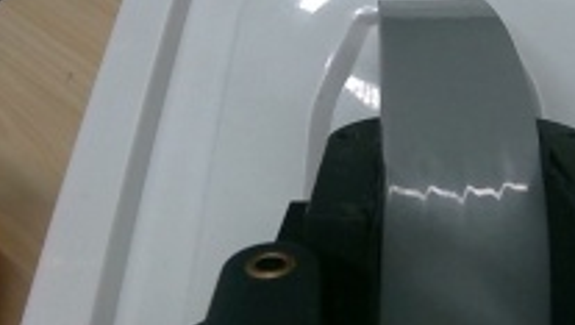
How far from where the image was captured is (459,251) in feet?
0.240

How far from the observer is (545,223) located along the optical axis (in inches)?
2.86

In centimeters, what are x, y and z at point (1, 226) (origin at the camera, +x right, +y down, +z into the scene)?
(-13.7, 3.0, 32.8)

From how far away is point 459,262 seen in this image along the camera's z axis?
2.87 inches

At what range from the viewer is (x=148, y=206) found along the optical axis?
0.470 feet

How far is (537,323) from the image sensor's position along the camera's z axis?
0.072 m

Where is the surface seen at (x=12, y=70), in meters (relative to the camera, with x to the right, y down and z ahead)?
(-0.154, -0.053, 0.376)

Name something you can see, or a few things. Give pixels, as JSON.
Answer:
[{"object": "grey tape strap", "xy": [456, 170]}]

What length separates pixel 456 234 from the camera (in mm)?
73

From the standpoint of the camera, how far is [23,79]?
370 millimetres

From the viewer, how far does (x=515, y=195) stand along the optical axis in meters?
0.074
